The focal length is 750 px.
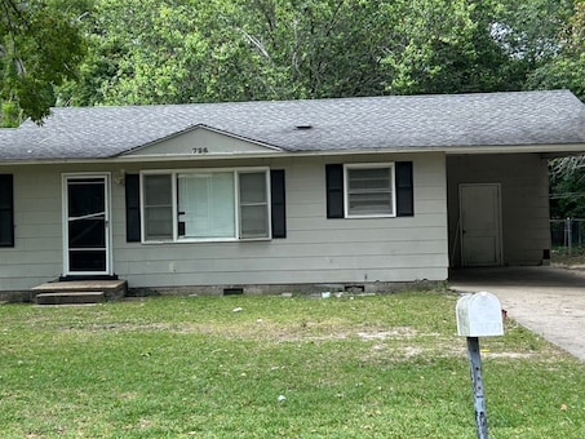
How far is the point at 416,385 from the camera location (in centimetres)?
648

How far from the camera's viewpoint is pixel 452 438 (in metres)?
4.97

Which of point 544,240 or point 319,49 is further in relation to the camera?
point 319,49

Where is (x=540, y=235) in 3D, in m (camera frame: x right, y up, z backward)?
(5.78, -0.37, -17.97)

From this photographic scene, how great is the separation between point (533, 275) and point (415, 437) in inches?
460

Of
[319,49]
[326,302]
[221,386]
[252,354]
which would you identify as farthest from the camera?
[319,49]

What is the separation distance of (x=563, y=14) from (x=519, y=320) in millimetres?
15055

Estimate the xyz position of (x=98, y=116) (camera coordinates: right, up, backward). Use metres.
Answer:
(-4.21, 2.23, -16.06)

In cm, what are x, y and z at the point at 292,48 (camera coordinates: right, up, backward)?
(0, 503, -2193)

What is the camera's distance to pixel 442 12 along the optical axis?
71.0 ft

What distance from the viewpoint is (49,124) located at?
15465 millimetres

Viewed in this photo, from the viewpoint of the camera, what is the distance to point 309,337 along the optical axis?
29.7 ft

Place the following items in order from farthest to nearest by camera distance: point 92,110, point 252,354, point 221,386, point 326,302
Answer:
1. point 92,110
2. point 326,302
3. point 252,354
4. point 221,386

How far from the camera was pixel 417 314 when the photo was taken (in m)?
10.9

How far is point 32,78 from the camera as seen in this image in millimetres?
11162

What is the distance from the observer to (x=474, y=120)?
48.2 feet

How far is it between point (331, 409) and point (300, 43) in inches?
689

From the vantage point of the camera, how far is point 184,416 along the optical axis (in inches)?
219

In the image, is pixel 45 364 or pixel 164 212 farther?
pixel 164 212

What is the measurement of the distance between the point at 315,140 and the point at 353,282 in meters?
2.68

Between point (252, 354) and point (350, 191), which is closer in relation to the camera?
point (252, 354)

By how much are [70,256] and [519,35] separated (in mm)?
16797

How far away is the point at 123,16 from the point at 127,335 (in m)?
15.5
